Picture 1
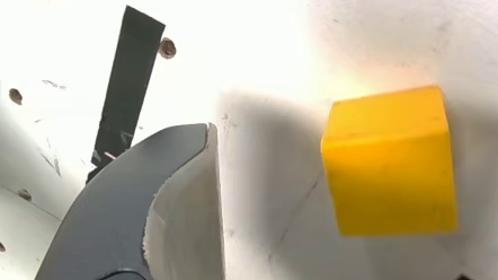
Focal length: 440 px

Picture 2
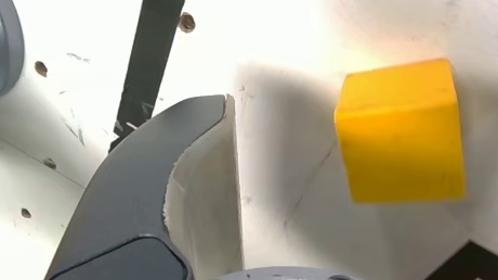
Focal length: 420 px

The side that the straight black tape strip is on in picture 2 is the left.
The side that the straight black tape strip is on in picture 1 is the left.
